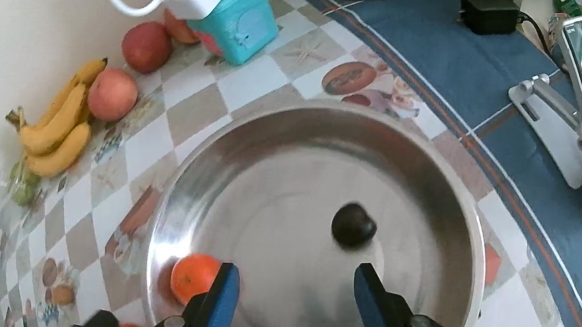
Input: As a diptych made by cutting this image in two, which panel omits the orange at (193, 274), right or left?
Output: right
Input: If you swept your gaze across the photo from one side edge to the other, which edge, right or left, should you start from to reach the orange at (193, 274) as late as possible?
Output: right
